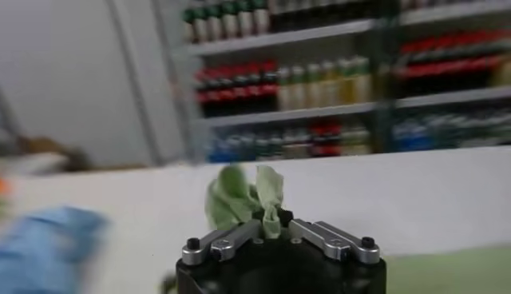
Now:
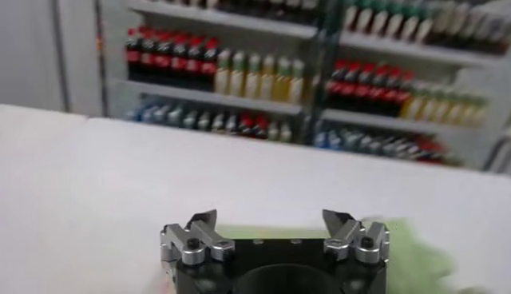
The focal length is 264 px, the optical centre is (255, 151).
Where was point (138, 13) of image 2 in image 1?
[199, 58]
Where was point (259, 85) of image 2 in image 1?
[324, 92]
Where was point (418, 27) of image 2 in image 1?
out of view
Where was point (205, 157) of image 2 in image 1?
[304, 185]
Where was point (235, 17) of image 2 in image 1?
[287, 35]
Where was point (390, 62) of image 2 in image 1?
[470, 27]
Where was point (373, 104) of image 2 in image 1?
[456, 79]
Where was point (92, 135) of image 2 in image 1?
[200, 183]
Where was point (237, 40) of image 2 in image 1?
[294, 54]
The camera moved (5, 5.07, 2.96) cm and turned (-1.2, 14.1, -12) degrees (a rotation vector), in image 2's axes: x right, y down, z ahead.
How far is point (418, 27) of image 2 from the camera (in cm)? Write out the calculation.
In image 1: out of view, so can't triangulate
Estimated depth: about 122.4 cm
